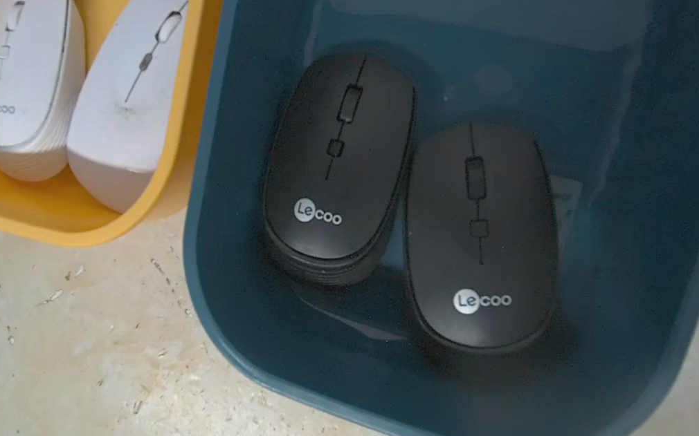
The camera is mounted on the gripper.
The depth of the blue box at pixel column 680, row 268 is 16.7 cm.
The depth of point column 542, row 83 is 20.8 cm.
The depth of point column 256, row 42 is 17.3 cm.
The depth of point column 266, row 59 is 18.2 cm.
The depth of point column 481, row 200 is 18.8 cm.
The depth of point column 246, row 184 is 18.7 cm.
